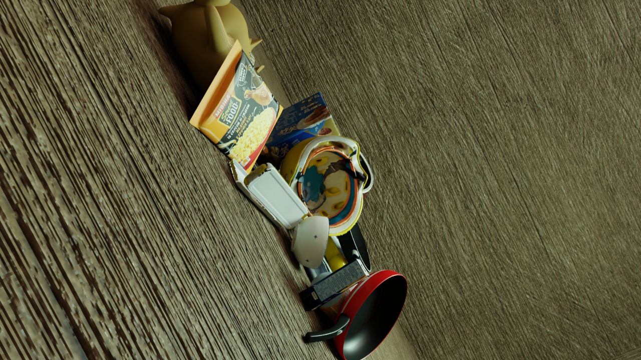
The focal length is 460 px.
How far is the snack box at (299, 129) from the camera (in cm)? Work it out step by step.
Edge pixels: (261, 154), (334, 120)
Real size parallel to the image plane: about 20.8 cm
Apparent size = sqrt((334 - 261)^2 + (154 - 120)^2) = 81 px
Depth = focal length * real size / apparent size = 460 * 20.8 / 81 = 118.1 cm
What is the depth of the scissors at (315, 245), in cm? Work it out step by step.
Edge pixels: (316, 215), (307, 267)
Real size parallel to the image plane: about 12.9 cm
Apparent size = sqrt((316 - 307)^2 + (267 - 215)^2) = 53 px
Depth = focal length * real size / apparent size = 460 * 12.9 / 53 = 112.0 cm
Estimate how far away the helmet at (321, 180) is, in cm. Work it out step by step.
Edge pixels: (296, 144), (356, 222)
Real size parallel to the image plane: about 23.7 cm
Apparent size = sqrt((356 - 296)^2 + (222 - 144)^2) = 98 px
Depth = focal length * real size / apparent size = 460 * 23.7 / 98 = 111.2 cm
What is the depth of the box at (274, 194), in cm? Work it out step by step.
Edge pixels: (233, 159), (295, 225)
Real size parallel to the image plane: about 17.6 cm
Apparent size = sqrt((295 - 233)^2 + (225 - 159)^2) = 91 px
Depth = focal length * real size / apparent size = 460 * 17.6 / 91 = 89.0 cm
